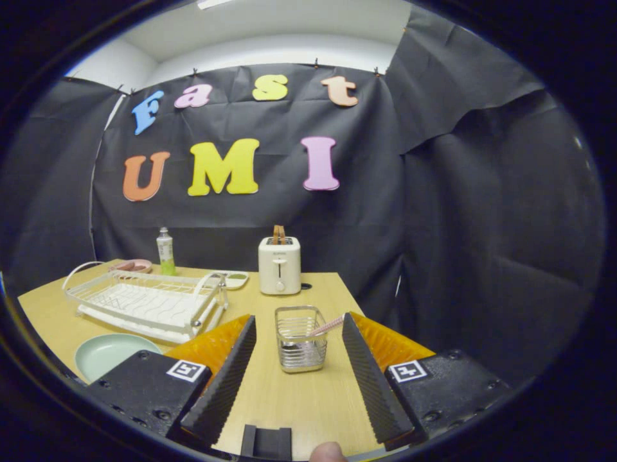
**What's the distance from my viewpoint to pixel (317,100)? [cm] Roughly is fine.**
About 87 centimetres.

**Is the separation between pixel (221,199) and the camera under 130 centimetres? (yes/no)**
Yes

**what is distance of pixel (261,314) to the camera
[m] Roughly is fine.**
That's 0.43 metres.

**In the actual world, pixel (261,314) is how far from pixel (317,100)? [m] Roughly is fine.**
Straight line: 1.11 metres.

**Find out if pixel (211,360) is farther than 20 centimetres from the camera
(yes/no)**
No

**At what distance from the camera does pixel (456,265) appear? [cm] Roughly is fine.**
Around 56 centimetres.

